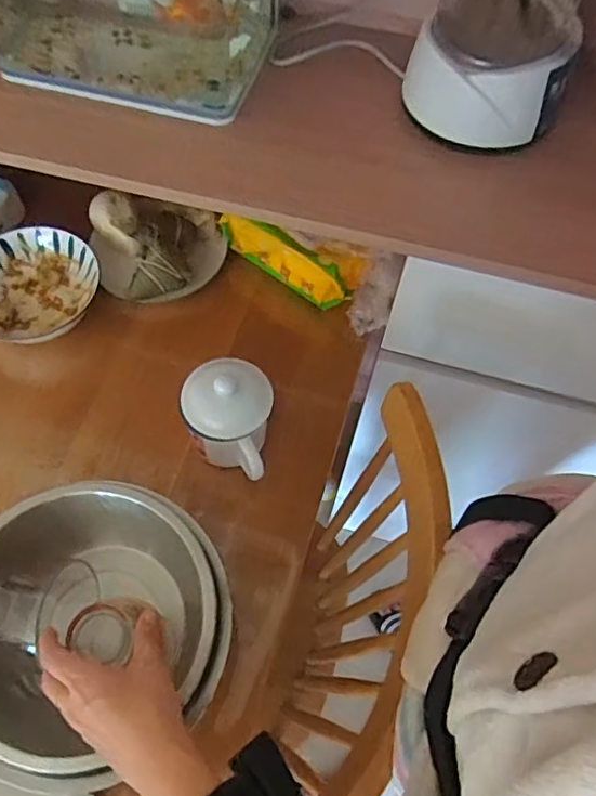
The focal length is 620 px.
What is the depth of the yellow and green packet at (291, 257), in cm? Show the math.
Endpoints: (221, 216), (346, 301)
Actual size ≈ 18.9 cm
Apparent size = sqrt((346 - 221)^2 + (301 - 216)^2) = 151 px
Distance = focal length * actual size / apparent size = 620 * 18.9 / 151 = 77.6 cm
